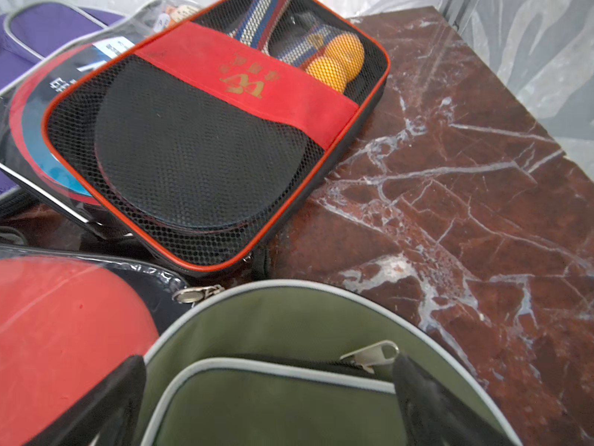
At what distance from the camera does pixel column 287, row 241 appear? [mm] Roughly is fine. Use a full sentence.
Measured from the camera, pixel column 287, row 241 is 195 mm away.
What distance separates the olive case @ column 265, row 409 from pixel column 502, row 359? [mm] Roughly is fine. Use a full sentence.
The olive case @ column 265, row 409 and pixel column 502, row 359 are 146 mm apart.
How far is the olive case @ column 265, row 409 from me, looking through this camera? [mm] Roughly is fine. Use a full sentence.
The distance from the camera to the olive case @ column 265, row 409 is 113 mm.
